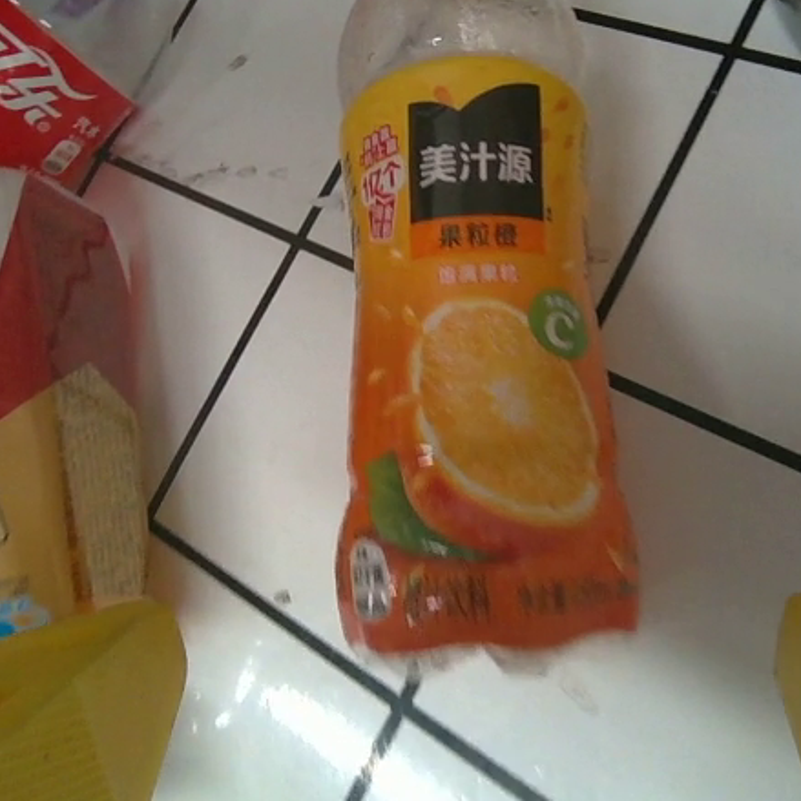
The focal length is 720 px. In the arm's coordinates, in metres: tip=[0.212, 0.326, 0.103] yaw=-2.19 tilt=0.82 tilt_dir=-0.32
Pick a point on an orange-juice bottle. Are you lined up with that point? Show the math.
Orange-juice bottle: at (489, 537)
Where the gripper would land if it went straight down: (539, 627)
Error right in the picture ≈ -0.007 m
Error up in the picture ≈ 0.016 m
Picture right, in the arm's axes = (cos(yaw), sin(yaw)) = (cos(-2.19), sin(-2.19)) = (-0.580, -0.814)
Picture up, in the arm's axes = (-sin(yaw), cos(yaw)) = (0.814, -0.580)
Move = error right * picture right + error up * picture up = -0.007 * (-0.580, -0.814) + 0.016 * (0.814, -0.580) = (0.017, -0.004) m
Goal = tip + move = (0.212, 0.326) + (0.017, -0.004) = (0.229, 0.322) m
Distance to move = sqrt(0.017^2 + (-0.004)^2) = 0.017 m
Lined up (within 0.02 m)? 0.017 < 0.02, so yes
